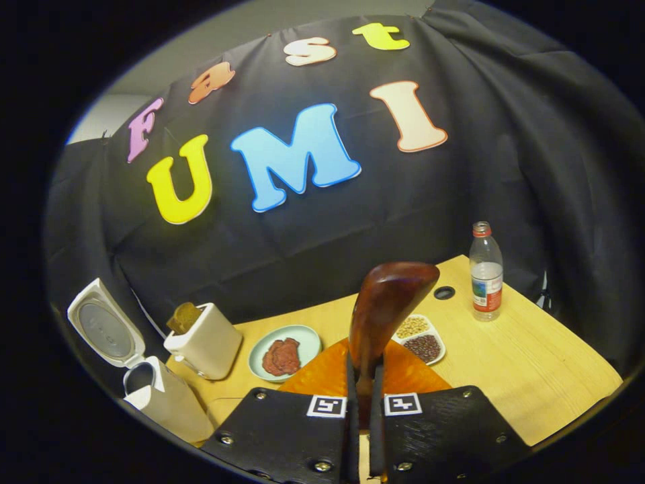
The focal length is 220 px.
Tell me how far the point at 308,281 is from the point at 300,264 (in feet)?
0.228

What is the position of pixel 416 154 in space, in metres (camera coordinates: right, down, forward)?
(0.264, -0.298, 0.542)

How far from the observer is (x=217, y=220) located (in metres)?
0.643

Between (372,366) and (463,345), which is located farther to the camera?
(463,345)

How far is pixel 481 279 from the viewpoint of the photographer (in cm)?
29.1

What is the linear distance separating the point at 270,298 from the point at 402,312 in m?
0.697

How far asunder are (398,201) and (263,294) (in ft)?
1.833

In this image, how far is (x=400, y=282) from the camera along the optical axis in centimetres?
7.3

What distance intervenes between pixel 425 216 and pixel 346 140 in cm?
35.2

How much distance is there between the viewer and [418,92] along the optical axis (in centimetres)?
47.0

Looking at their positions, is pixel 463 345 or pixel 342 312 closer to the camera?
pixel 463 345

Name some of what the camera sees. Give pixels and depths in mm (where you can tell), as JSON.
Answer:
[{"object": "brown wooden spoon", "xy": [391, 299], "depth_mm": 76}, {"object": "wooden table", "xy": [535, 376]}, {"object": "cooker", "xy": [152, 393]}, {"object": "white toaster", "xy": [206, 343], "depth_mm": 427}, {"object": "water bottle", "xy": [487, 271]}]

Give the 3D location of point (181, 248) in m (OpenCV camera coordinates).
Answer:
(-0.528, 0.023, 0.674)

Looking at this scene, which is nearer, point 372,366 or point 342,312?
point 372,366

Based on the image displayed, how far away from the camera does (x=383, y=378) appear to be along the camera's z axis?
82 millimetres

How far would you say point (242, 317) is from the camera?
74.6 cm

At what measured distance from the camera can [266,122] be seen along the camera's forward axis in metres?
0.550

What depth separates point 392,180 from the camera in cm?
57.4
